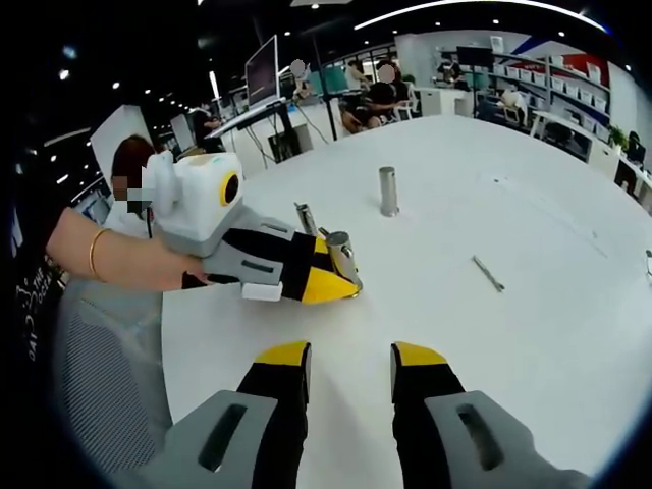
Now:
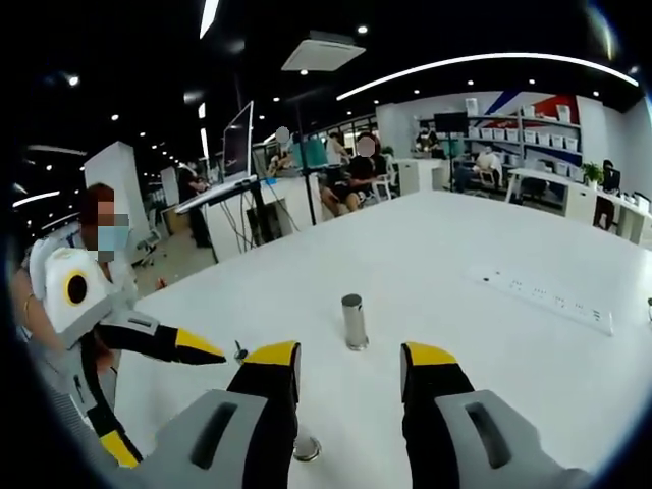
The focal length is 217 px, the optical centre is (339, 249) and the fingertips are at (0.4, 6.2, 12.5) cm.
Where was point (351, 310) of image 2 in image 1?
[386, 176]
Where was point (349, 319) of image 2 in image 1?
[384, 186]
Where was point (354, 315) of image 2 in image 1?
[388, 182]
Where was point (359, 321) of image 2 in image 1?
[392, 189]
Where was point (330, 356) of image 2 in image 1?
[366, 220]
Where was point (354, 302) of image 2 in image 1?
[388, 170]
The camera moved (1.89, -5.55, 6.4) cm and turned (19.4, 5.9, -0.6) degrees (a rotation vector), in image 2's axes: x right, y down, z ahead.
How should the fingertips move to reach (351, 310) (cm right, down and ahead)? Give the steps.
In image 1: (386, 176)
Lens distortion: too large to triangulate
Depth by eye ≈ 19.7 cm
Right of the camera ≈ 1.1 cm
Down from the camera ≈ 5.7 cm
From the fingertips = (right, down, depth) − fingertips = (1.1, 5.7, 19.7) − (0.4, 6.2, 12.5) = (0.7, -0.5, 7.2) cm
Between the fingers? no
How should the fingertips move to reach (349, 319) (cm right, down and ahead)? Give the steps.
In image 1: (384, 186)
Lens distortion: too large to triangulate
Depth by eye ≈ 20.3 cm
Right of the camera ≈ 1.0 cm
Down from the camera ≈ 6.8 cm
From the fingertips = (right, down, depth) − fingertips = (1.0, 6.8, 20.3) − (0.4, 6.2, 12.5) = (0.6, 0.6, 7.8) cm
Between the fingers? no
